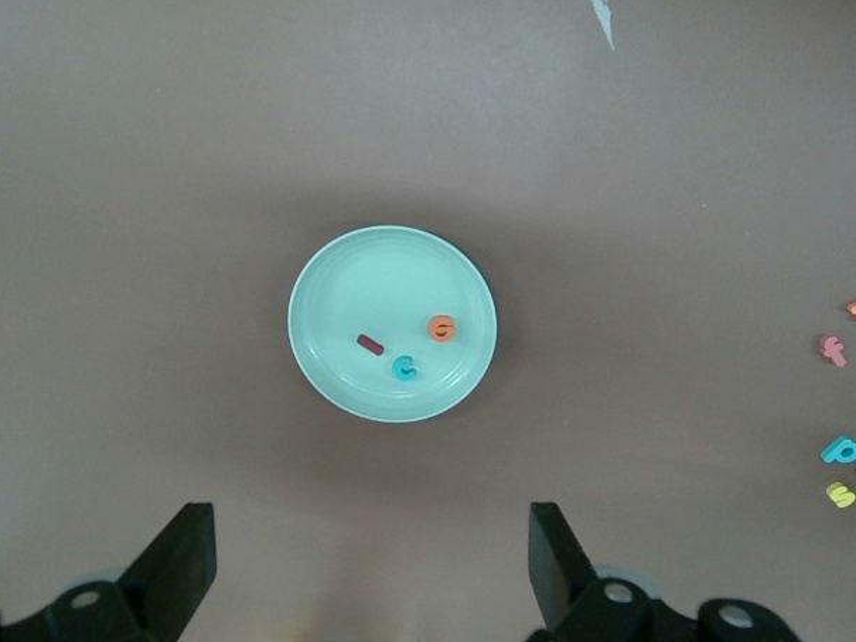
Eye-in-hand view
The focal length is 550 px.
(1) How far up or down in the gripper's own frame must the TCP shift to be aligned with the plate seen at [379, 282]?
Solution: Up by 0.056 m.
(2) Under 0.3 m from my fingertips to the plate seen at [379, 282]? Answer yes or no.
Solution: No.
